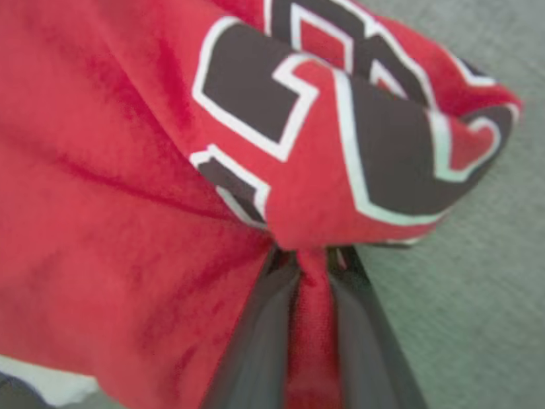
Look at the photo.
The image puts the point at column 464, row 332 at a depth of 100 mm.
Looking through the camera, the point at column 392, row 271 is about 102 mm away.
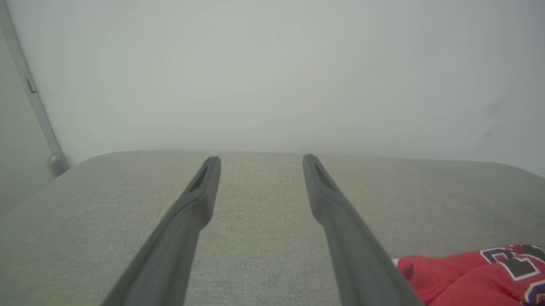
The image puts the point at column 42, row 129 at a depth of 577 mm.
Looking through the camera, the point at column 68, row 290 is about 187 mm away.
